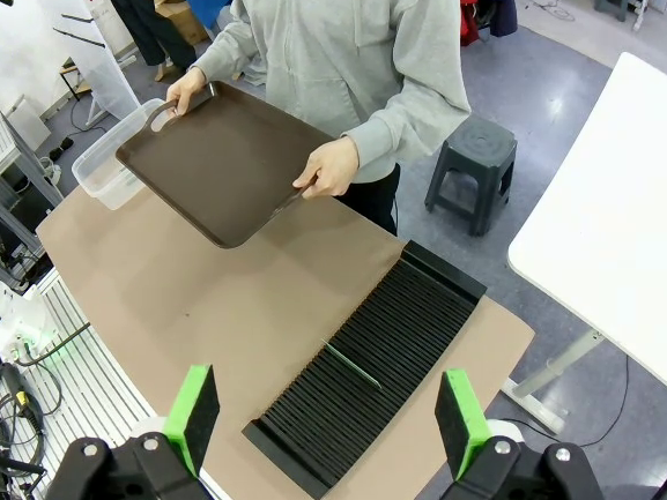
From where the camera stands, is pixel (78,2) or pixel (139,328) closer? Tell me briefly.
Looks like pixel (139,328).
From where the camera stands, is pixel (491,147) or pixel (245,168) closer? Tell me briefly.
Looks like pixel (245,168).
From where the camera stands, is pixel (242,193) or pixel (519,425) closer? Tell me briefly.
Looks like pixel (242,193).
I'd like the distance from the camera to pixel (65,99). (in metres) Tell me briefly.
Approximately 2.89 m.
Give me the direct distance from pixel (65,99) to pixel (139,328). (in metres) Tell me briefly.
Somewhere around 3.19 m.
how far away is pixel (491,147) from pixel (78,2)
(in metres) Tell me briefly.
They're about 2.05 m apart.
